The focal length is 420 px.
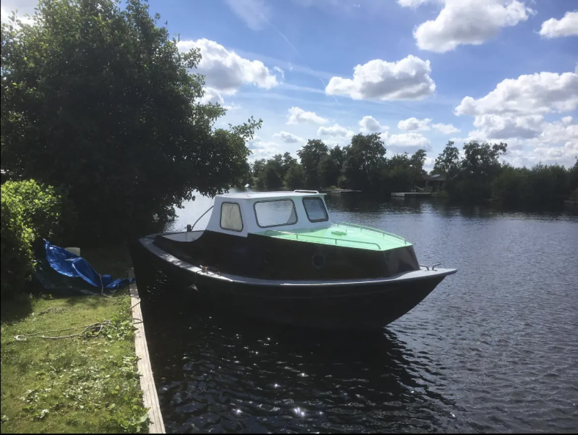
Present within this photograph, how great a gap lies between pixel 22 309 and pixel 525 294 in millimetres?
14782

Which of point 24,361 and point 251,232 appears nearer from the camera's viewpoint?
point 24,361

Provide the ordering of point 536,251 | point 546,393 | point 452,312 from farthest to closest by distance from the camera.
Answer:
point 536,251 → point 452,312 → point 546,393

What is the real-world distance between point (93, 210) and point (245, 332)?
980 cm

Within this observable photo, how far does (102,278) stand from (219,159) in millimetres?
9625

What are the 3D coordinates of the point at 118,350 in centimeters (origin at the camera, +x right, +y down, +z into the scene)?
(-293, 229, 720)

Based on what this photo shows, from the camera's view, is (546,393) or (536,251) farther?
(536,251)

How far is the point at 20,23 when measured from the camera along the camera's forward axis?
16109 mm

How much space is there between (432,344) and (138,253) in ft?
45.7

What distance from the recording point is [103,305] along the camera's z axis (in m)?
9.66

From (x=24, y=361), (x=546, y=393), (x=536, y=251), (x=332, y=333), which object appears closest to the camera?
(x=24, y=361)

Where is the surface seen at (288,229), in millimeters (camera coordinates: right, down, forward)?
(-25, 306, 10859)

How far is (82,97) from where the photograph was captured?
15680 mm

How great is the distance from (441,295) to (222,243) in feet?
25.6

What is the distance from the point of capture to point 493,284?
51.4 feet

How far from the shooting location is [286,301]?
9305mm

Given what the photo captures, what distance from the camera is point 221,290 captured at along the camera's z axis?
10.3m

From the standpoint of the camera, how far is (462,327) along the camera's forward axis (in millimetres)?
11094

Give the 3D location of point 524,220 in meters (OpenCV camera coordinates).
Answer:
(22.66, 0.30, 40.31)

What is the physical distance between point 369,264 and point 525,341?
4.75 meters

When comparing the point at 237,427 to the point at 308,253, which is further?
the point at 308,253

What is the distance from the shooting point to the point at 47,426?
504cm

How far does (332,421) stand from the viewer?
6773 mm
